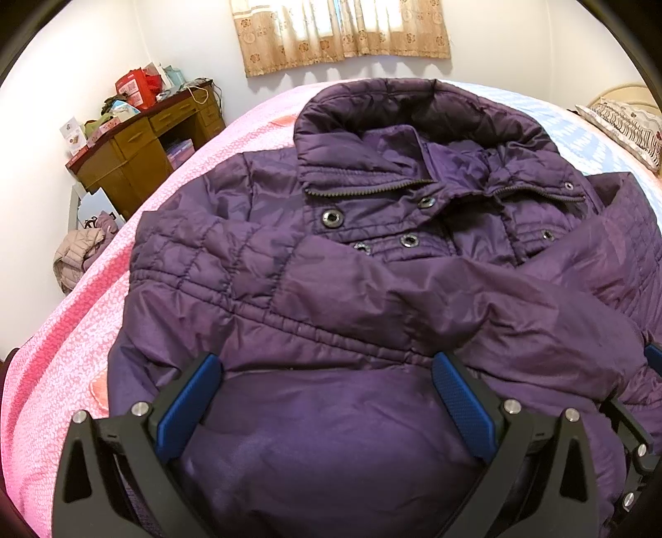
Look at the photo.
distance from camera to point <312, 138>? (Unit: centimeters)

about 16.6 cm

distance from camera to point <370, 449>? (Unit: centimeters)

about 7.3 cm

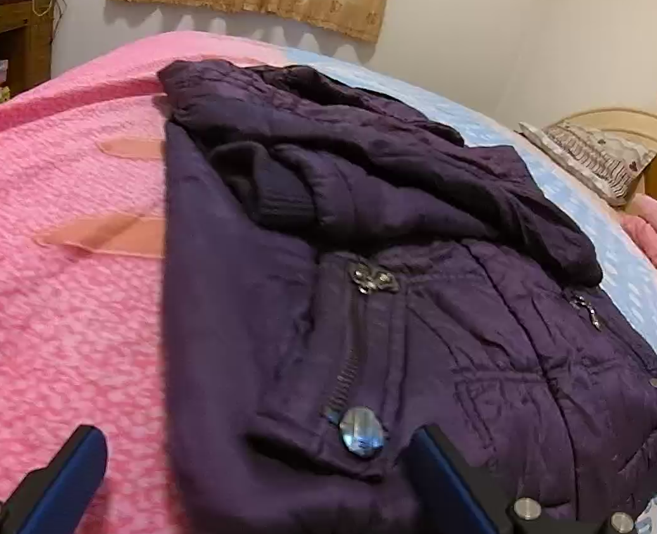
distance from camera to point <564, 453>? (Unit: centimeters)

about 12.7 cm

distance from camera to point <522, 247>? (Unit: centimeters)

about 25.4 cm

